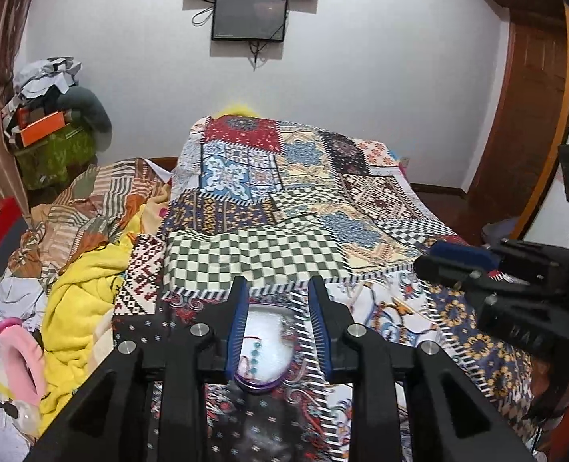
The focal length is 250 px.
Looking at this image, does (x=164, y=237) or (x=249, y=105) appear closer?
(x=164, y=237)

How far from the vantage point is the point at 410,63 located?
1204mm

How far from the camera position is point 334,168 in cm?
71.5

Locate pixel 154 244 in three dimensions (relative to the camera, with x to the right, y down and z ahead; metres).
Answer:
(-0.212, 0.023, 0.363)

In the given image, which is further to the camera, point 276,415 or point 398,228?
point 398,228

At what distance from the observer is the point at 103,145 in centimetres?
127.4

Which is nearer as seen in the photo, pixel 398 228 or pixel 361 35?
pixel 398 228

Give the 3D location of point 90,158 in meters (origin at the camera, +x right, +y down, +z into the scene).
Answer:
(-1.268, -0.460, 1.185)

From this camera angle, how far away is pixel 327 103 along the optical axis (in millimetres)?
1376

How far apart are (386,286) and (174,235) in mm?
321

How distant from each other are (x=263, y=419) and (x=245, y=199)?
1.555ft

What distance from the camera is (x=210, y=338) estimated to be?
0.249 ft

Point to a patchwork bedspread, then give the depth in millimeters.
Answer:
(279, 252), 348 millimeters

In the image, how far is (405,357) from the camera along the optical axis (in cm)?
6.9

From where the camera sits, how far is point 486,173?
1.556 m

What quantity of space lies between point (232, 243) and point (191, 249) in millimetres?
61

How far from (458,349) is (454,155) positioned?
211.7 cm

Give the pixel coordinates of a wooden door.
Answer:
(527,132)

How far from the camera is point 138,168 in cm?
82.9

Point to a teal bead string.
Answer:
(254, 358)
